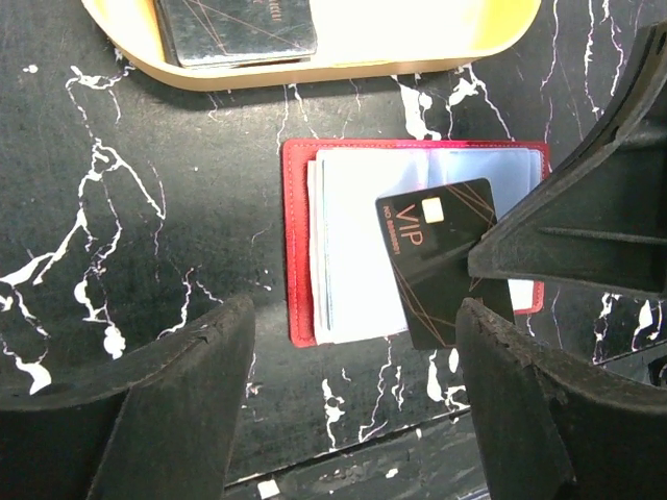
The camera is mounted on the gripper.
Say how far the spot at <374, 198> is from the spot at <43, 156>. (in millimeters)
143 mm.

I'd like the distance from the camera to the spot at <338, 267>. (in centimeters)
22.1 cm.

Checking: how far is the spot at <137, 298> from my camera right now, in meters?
0.209 m.

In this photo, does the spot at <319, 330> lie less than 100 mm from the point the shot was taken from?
Nope.

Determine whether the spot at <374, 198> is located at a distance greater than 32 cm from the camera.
Nope.

